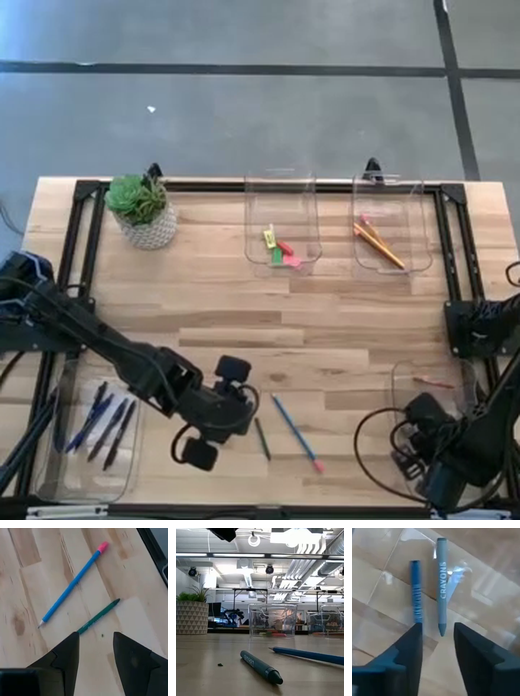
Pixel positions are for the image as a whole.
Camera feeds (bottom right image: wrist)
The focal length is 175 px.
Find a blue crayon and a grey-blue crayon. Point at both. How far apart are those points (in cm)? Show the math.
Blue crayon: pixel (417, 591), depth ≈ 15.8 cm
Grey-blue crayon: pixel (440, 583), depth ≈ 15.7 cm
Offset in the image plane ≈ 2.3 cm
Depth offset = 15.8 - 15.7 = 0.1 cm
Distance = sqrt(offset in the image plane^2 + depth offset^2) = sqrt(2.3^2 + 0.1^2) = 2.3 cm
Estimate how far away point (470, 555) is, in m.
0.159
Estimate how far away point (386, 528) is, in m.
0.148
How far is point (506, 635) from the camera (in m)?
0.182
